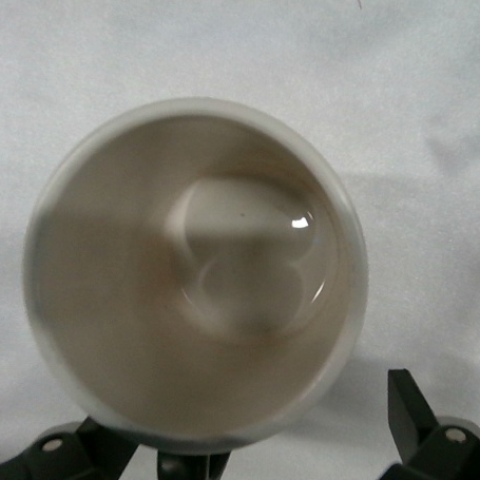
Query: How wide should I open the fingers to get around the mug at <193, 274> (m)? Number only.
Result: 0.101
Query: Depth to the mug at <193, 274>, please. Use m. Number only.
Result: 0.186
